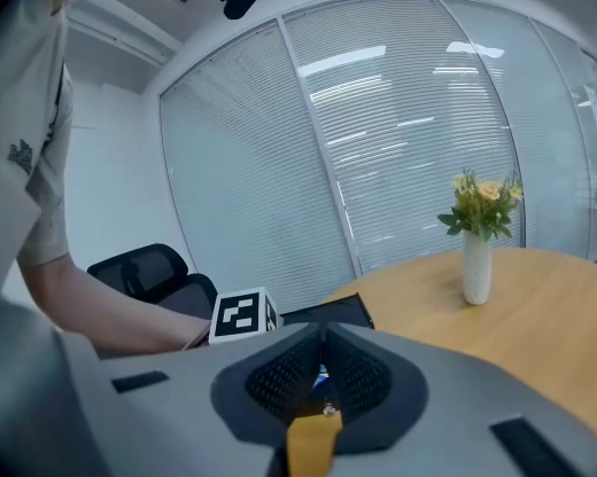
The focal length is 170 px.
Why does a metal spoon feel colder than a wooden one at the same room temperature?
Metal conducts heat away from your hand faster than wood does.
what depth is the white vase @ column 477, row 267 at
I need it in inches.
10.8 inches
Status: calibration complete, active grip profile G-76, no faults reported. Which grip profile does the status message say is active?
G-76
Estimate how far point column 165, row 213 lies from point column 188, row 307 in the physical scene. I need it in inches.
33.8 inches
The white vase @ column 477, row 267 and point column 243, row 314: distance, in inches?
18.8 inches
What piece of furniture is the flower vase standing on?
The vase is standing on a wooden table.
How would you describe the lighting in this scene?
Bright, cool indoor lighting
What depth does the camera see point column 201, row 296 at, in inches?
24.9 inches
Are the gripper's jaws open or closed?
They look closed
